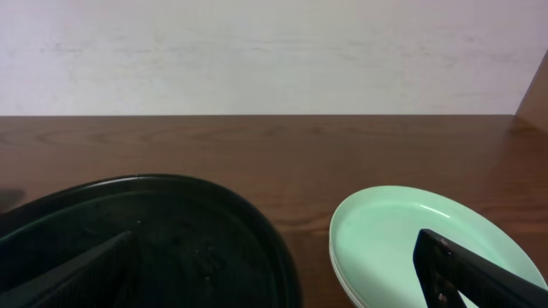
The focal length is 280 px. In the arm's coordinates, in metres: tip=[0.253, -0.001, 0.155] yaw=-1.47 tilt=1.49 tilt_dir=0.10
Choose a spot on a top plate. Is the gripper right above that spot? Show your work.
Top plate: at (381, 216)
Going straight down, the gripper lands: below the picture
Gap right in the picture ≈ 0.119 m
Gap up in the picture ≈ 0.169 m
Picture right, in the arm's axes = (cos(yaw), sin(yaw)) = (cos(-1.47), sin(-1.47)) = (0.101, -0.995)
Picture up, in the arm's axes = (-sin(yaw), cos(yaw)) = (0.995, 0.101)
Move = gap right × picture right + gap up × picture up = 0.119 × (0.101, -0.995) + 0.169 × (0.995, 0.101) = (0.180, -0.101) m
Target = tip + move = (0.253, -0.001) + (0.180, -0.101) = (0.433, -0.102) m
Length of the move = √(0.180² + (-0.101)²) = 0.206 m
Lined up (within 0.02 m)? 0.206 ≥ 0.02, so no
